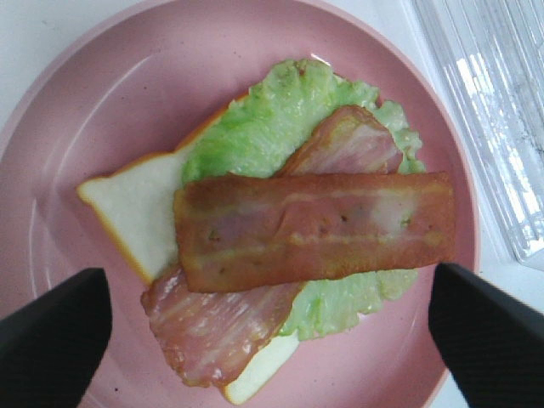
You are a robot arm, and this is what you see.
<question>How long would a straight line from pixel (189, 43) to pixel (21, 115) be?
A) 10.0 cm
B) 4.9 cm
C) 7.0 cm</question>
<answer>C)</answer>
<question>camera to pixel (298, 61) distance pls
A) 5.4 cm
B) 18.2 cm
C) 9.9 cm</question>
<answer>B)</answer>
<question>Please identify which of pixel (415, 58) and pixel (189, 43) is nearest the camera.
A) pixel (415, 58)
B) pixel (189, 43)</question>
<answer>B)</answer>
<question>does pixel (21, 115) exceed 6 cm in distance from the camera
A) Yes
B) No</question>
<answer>A)</answer>
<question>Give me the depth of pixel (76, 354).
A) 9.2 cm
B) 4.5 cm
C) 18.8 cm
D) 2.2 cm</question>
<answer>A)</answer>
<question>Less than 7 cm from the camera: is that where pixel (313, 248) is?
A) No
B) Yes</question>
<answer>A)</answer>
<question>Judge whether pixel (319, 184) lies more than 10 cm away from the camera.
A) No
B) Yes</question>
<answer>B)</answer>
